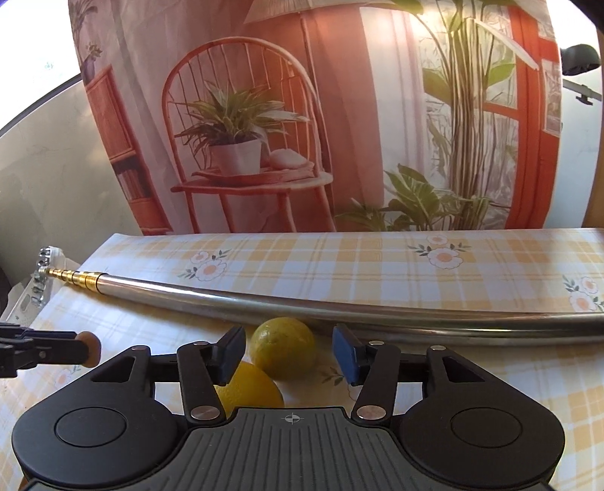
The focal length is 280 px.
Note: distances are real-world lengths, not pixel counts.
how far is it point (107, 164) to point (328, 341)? around 116.5 cm
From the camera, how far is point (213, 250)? around 36.7 cm
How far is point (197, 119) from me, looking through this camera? around 58.6 cm
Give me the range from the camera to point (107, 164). around 93.4 cm
